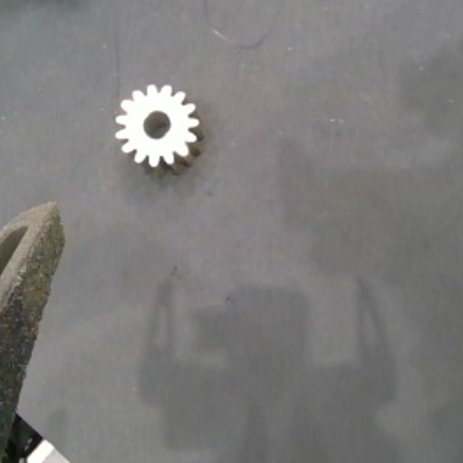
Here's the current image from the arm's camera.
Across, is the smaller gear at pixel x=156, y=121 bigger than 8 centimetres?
no
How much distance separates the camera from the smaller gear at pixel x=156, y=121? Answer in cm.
Estimated at 29.3 centimetres.
